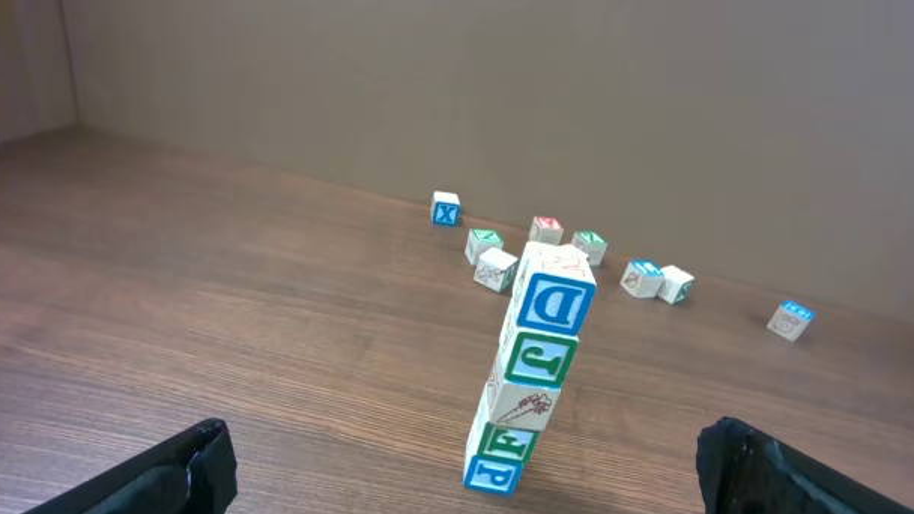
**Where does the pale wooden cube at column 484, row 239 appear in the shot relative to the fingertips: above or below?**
above

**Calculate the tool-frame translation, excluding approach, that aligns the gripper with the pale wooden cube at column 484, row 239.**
right: 1.1 cm and down: 12.2 cm

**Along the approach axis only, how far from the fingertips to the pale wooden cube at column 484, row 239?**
40.1 cm

